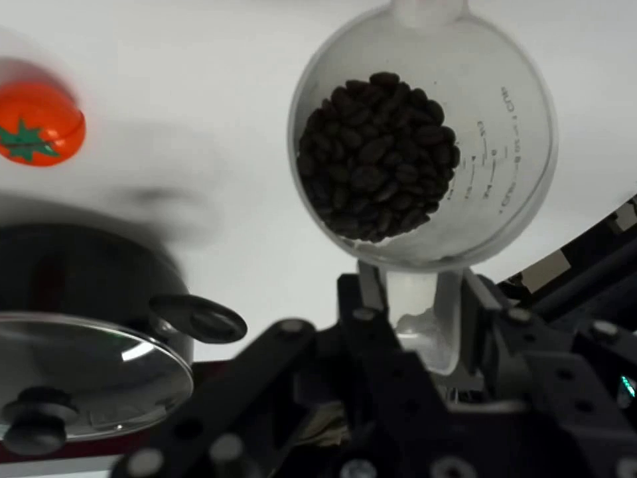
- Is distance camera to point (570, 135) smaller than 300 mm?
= No.
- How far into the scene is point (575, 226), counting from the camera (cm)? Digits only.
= 52.4
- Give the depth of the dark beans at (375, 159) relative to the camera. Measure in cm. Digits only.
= 16.4
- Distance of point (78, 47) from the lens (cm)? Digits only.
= 30.5
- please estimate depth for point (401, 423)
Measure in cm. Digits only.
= 8.5
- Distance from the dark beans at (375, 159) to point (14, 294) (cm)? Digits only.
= 32.3
